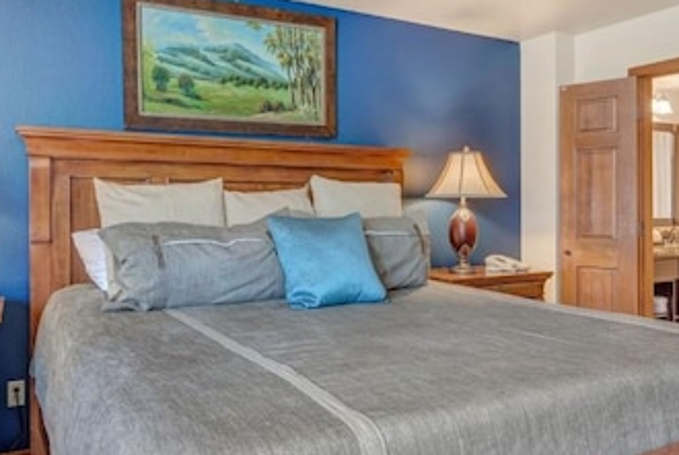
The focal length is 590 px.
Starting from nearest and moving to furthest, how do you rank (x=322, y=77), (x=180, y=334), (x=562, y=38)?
(x=180, y=334)
(x=322, y=77)
(x=562, y=38)

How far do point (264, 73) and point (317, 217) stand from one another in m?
1.01

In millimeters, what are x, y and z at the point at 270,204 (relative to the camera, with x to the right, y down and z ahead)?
(-343, -111, 2856)

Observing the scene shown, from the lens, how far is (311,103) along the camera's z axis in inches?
137

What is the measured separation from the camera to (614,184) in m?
3.96

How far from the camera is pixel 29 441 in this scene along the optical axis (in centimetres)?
262

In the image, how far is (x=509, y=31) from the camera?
4.19 meters

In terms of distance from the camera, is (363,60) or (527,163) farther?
(527,163)

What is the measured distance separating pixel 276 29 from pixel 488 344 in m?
2.31

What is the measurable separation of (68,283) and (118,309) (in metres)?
0.73

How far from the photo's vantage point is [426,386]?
132 cm

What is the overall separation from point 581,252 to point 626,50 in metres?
1.36

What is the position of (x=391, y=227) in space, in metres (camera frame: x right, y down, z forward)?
(0.24, 0.00, 2.85)

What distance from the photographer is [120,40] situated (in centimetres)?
289

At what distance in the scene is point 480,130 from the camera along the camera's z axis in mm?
4247

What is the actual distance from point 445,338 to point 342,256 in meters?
0.73

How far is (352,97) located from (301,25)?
0.53 m

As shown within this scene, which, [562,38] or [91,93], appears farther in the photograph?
[562,38]

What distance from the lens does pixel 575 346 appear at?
1.68 meters

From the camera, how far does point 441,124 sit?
4.05 m

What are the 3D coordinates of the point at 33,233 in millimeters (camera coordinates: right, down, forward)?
(-1400, 27, 2606)

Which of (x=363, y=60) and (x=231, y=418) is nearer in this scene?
(x=231, y=418)

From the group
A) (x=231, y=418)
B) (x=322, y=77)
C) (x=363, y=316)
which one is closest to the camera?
(x=231, y=418)
